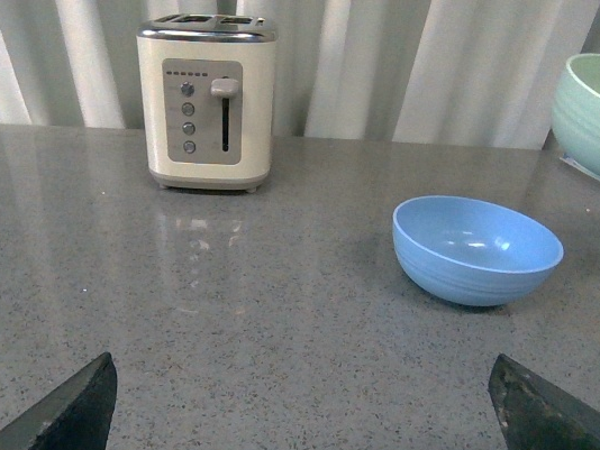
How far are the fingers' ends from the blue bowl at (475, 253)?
14.9 inches
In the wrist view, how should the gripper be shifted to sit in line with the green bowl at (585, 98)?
8.5 inches right / 0.9 inches up
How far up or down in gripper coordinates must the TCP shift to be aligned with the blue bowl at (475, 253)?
4.8 inches down
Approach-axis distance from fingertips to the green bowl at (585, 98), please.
9.6 inches
